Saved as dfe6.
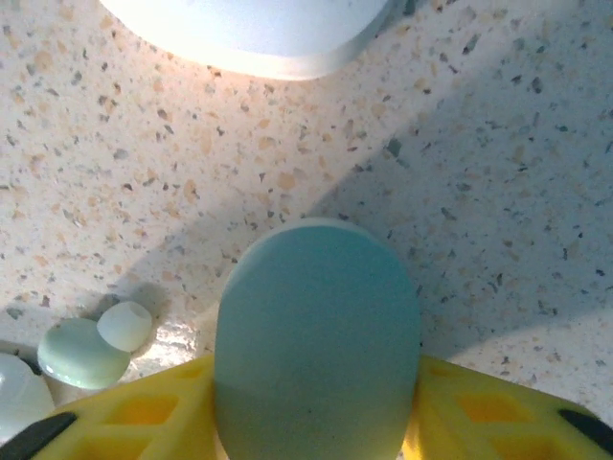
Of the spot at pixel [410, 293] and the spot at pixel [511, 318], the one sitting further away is the spot at pixel [511, 318].
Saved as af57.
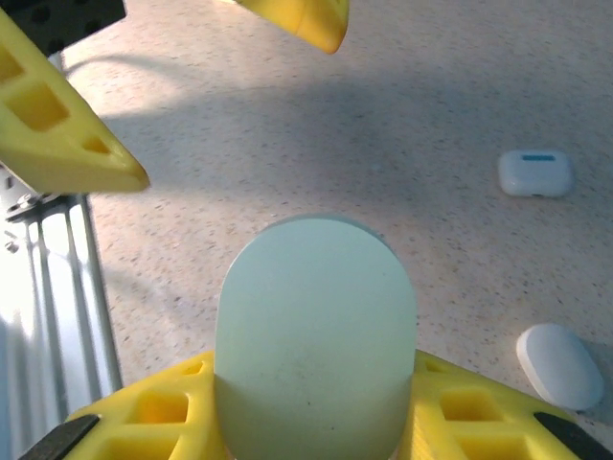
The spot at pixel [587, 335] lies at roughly 288 mm from the camera.
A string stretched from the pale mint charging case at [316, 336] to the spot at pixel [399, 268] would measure 20 mm.
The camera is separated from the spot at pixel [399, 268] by 71 mm.
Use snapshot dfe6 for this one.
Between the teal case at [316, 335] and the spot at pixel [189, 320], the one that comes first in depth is the teal case at [316, 335].
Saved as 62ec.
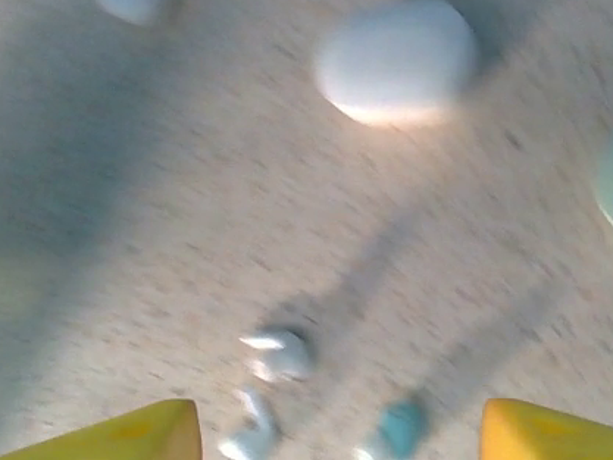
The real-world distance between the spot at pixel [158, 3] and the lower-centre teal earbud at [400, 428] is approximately 230 mm.
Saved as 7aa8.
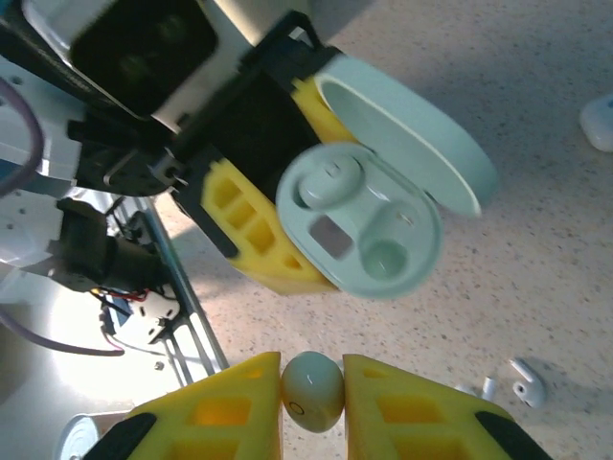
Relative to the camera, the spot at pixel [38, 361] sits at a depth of 576 mm.
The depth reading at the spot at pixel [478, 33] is 371 mm.
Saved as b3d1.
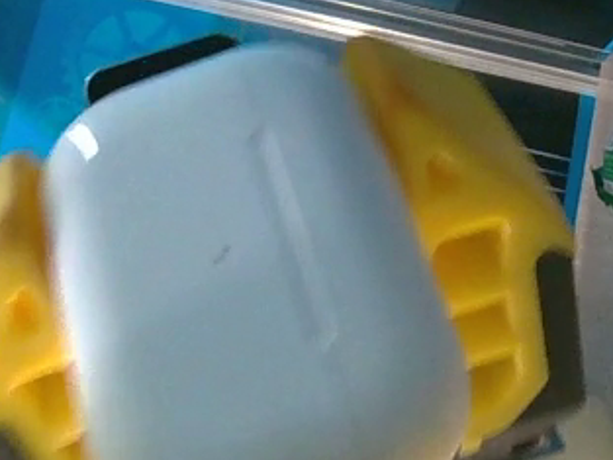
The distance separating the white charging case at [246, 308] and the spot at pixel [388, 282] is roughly 16 mm.
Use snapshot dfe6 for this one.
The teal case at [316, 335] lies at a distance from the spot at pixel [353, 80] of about 58 mm.
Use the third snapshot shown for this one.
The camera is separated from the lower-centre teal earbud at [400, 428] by 198 mm.
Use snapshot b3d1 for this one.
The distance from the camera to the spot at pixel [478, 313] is 115 mm.
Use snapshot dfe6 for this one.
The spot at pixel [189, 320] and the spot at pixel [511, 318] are 83 mm apart.
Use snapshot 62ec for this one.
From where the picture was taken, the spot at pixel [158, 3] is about 289 mm away.
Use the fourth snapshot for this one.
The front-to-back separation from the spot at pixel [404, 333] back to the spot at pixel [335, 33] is 161 mm.
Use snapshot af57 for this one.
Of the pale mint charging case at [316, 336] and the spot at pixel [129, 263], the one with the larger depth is the spot at pixel [129, 263].
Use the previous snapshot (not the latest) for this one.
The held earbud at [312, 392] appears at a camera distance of 81 mm.
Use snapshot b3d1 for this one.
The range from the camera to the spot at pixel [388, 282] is 84 mm.
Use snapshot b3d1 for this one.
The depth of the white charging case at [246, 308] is 82 mm.
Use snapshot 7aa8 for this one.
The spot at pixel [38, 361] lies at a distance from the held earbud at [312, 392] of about 668 mm.
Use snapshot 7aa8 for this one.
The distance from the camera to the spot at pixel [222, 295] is 429 mm.
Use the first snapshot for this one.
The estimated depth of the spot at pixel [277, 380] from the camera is 72 mm.
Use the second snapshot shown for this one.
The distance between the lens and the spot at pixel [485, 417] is 64 mm.
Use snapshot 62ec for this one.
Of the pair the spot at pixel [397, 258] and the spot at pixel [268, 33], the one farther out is the spot at pixel [268, 33].
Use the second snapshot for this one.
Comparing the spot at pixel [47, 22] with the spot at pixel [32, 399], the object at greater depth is the spot at pixel [32, 399].
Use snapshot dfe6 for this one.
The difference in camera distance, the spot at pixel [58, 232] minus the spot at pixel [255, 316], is 26 mm.
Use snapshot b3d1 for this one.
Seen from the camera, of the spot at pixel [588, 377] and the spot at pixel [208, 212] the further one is the spot at pixel [588, 377].
